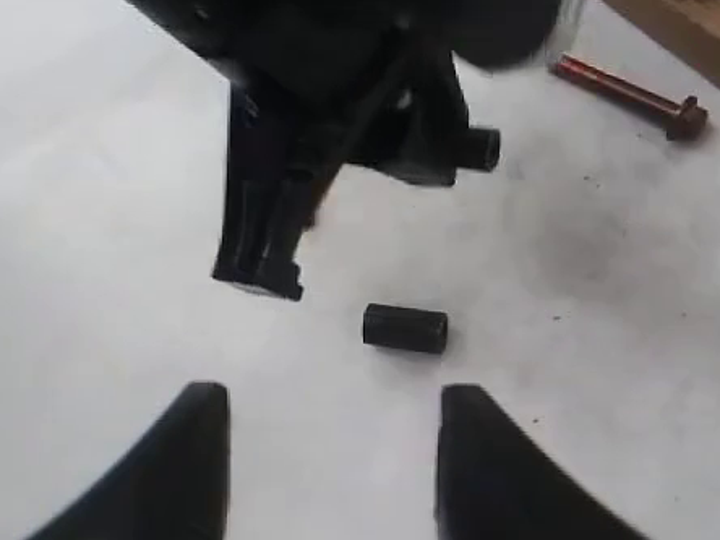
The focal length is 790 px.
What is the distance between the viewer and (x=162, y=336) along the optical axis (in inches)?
14.57

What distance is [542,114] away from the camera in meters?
0.364

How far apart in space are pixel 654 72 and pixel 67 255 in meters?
0.293

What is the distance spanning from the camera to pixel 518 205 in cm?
35.2

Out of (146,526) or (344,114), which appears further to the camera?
(344,114)

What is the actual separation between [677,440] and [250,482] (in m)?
0.169

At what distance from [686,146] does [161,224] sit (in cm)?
24.4

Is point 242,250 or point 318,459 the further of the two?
point 318,459

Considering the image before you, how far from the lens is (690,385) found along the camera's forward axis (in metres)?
0.313

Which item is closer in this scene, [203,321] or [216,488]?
[216,488]

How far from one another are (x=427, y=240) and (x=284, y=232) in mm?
159

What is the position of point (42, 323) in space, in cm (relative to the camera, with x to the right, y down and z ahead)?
(-15.4, 2.6, 38.7)

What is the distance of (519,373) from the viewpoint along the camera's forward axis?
0.328 metres

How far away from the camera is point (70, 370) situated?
1.231ft

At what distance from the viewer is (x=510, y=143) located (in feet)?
1.190

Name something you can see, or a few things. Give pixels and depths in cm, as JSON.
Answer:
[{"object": "cardboard box", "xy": [704, 17], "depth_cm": 36.0}]

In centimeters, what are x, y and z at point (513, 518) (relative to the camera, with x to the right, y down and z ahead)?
(1.6, 2.5, 8.5)

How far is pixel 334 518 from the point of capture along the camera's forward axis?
12.82 inches
